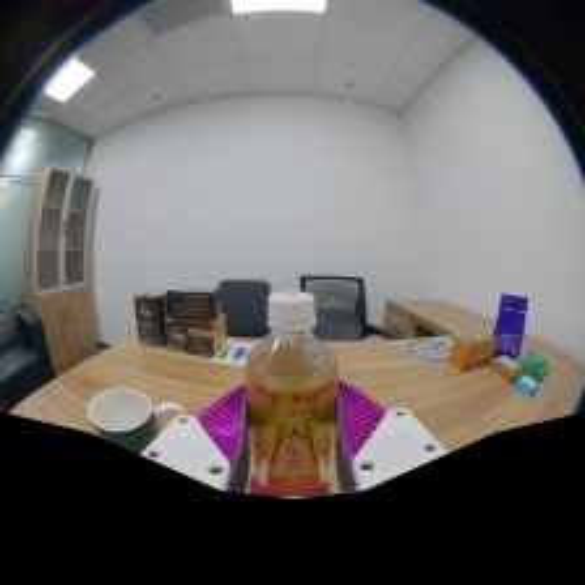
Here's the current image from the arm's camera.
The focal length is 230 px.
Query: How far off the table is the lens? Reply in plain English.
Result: The camera is 244 mm above the table.
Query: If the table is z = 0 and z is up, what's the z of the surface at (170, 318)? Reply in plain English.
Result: Relative to the table, the height of the surface at (170, 318) is 95 mm.
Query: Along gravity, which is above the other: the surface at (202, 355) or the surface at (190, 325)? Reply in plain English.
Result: Of the surface at (202, 355) and the surface at (190, 325), the surface at (190, 325) is higher.
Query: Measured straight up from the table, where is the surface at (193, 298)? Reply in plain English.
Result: Relative to the table, the height of the surface at (193, 298) is 151 mm.
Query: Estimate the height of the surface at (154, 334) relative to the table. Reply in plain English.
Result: Measured up from the table, the surface at (154, 334) is at 42 mm.
